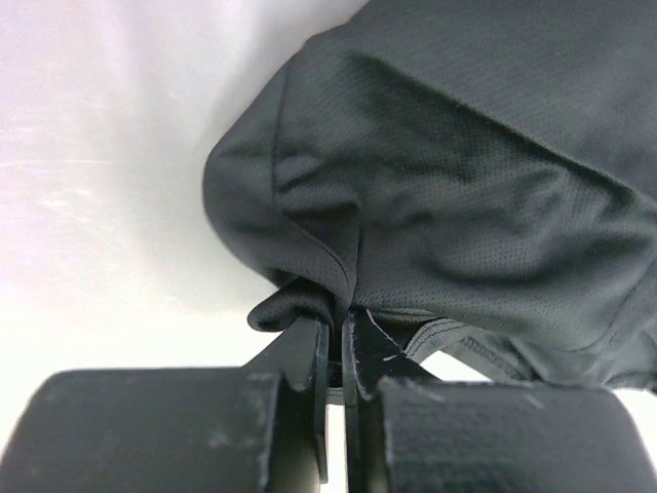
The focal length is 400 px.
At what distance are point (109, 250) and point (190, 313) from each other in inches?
1.37

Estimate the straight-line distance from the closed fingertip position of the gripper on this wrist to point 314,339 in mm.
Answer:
53

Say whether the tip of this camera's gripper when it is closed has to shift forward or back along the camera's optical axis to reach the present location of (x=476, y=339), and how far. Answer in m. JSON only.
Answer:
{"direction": "forward", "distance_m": 0.031}

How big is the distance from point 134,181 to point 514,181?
128 millimetres

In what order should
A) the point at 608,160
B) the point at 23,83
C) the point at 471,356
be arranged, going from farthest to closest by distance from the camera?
the point at 471,356
the point at 608,160
the point at 23,83

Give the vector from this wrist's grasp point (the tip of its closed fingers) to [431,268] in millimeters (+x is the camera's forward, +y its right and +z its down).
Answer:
(-3, 35, -11)

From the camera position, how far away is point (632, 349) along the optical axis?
214mm

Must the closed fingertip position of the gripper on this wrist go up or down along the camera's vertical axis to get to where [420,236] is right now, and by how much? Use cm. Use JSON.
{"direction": "up", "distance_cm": 2.3}

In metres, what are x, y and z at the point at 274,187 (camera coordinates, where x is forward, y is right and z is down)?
(0.126, -0.019, -0.019)

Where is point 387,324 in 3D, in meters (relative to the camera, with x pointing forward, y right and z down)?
(0.148, 0.020, 0.028)

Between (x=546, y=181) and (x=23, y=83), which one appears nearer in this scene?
(x=23, y=83)

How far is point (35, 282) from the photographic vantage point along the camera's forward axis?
126 millimetres

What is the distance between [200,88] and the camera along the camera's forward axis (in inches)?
4.55

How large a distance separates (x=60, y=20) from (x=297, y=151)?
0.226 ft

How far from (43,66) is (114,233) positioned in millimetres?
49

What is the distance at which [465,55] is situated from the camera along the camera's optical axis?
0.125 m

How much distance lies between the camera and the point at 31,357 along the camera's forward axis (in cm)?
13.5

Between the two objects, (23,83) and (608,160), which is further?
(608,160)

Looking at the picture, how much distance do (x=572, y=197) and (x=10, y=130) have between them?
18.7 centimetres

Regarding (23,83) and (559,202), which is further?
(559,202)

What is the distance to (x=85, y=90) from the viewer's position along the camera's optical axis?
0.108m

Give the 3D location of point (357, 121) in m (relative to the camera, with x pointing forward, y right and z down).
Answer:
(0.125, 0.007, -0.039)

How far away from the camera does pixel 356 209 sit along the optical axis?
135 millimetres

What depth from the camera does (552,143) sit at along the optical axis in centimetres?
14.2

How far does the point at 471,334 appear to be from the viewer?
0.578ft

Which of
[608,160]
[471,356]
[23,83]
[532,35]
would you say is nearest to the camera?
[23,83]

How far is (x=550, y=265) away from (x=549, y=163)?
41mm
